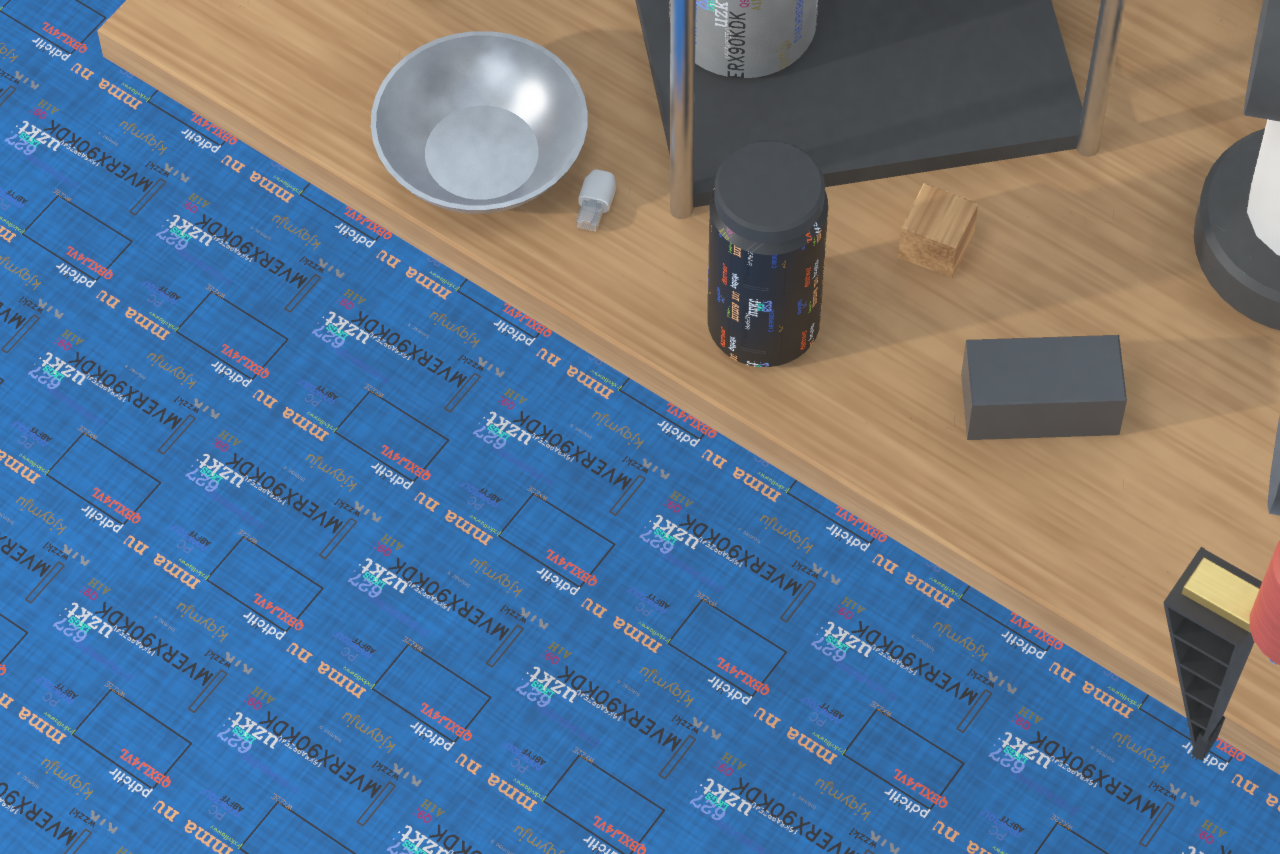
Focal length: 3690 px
spatial distance the plug located at (595, 199) to the jar located at (766, 253) ... 0.2 m.
the jar located at (766, 253) camera distance ... 1.9 m.
the plug located at (595, 199) observed depth ... 2.1 m.
measured depth of the block located at (937, 230) ... 2.0 m.
the point at (75, 295) depth (from camera) ... 3.1 m.
the point at (585, 130) depth (from camera) ... 2.1 m.
spatial distance the point at (585, 130) to the point at (1126, 376) ... 0.3 m.
depth reading for the point at (1046, 378) ... 2.0 m.
